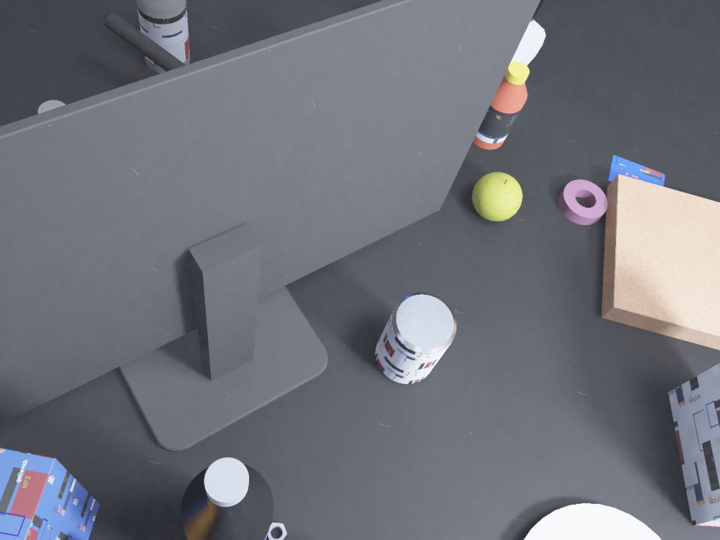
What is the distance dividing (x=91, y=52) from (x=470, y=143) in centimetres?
61.1

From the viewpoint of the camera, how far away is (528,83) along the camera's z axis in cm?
112.7

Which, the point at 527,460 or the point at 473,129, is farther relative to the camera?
the point at 527,460

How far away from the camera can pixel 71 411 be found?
0.769 metres

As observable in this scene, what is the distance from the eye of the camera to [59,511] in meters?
0.588

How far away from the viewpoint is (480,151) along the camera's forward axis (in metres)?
1.042

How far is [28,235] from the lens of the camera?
0.445m

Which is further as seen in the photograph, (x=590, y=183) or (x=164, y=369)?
(x=590, y=183)

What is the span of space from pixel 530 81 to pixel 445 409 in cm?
58.5

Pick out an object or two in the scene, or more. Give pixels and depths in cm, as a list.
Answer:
- bottle [227,503]: 46.9 cm
- can [415,337]: 75.7 cm

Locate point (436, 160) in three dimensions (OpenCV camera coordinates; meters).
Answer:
(0.079, -0.113, 0.714)

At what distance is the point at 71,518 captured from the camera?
63.0cm

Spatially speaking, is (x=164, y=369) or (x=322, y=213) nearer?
(x=322, y=213)

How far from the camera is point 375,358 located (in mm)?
857

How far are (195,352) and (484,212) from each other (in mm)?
428

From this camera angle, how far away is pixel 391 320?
0.767 meters

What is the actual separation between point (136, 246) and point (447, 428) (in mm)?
458

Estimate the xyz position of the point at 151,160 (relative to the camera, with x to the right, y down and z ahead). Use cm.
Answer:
(-13.7, -7.2, 45.4)
